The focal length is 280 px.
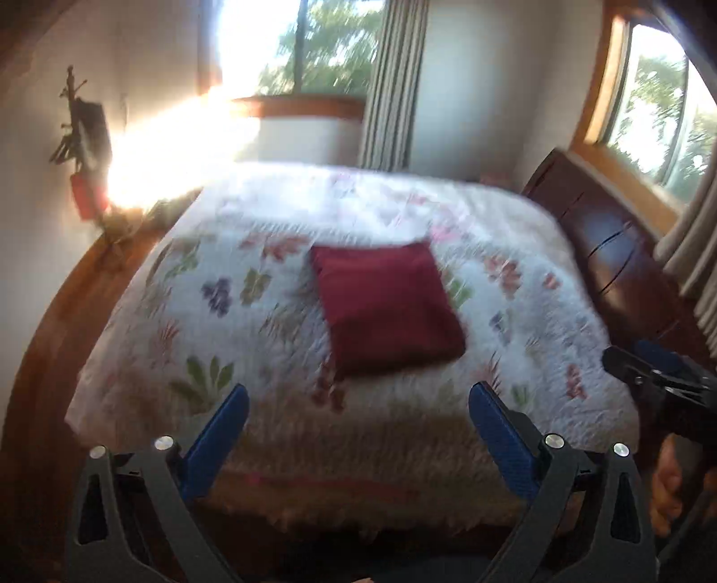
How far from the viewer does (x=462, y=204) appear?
4.127 ft

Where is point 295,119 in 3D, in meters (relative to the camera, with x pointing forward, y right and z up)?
(1.720, -0.482, 1.429)

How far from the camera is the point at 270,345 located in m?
0.46

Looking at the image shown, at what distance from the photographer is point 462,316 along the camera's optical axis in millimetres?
513

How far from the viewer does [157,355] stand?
1.281 feet

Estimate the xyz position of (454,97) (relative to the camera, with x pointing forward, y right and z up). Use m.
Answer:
(1.483, 0.689, 1.505)

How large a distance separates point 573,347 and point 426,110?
182.6 centimetres

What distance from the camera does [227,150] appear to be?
6.046 ft

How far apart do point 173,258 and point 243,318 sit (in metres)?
0.25

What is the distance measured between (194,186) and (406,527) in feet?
9.11

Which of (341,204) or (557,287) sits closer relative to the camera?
(557,287)

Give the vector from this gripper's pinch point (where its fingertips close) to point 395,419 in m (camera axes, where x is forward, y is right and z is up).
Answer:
(0.293, 0.060, -0.152)

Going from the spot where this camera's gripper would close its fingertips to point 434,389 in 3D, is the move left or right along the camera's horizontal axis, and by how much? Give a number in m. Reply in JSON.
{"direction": "right", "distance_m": 0.124}

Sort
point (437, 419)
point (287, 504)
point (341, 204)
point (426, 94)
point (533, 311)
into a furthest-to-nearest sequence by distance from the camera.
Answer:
point (426, 94) → point (341, 204) → point (533, 311) → point (287, 504) → point (437, 419)

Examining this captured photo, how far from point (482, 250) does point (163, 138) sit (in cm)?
263.8

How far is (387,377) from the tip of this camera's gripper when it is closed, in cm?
31.3

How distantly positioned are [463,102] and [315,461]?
223.7cm

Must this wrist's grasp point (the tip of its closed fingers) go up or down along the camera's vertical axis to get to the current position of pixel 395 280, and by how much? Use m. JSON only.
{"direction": "up", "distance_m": 0.078}

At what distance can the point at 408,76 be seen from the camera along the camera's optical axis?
1343 mm

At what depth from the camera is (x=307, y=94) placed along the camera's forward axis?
1.63 meters

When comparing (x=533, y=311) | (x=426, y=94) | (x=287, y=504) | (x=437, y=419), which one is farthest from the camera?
(x=426, y=94)

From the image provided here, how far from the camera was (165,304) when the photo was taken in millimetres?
436

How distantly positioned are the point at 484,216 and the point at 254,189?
1.15 m

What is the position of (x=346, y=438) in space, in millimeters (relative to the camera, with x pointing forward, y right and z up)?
(433, -22, -228)

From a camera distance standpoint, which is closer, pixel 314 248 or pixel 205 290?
pixel 205 290

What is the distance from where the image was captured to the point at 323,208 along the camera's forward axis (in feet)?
3.81
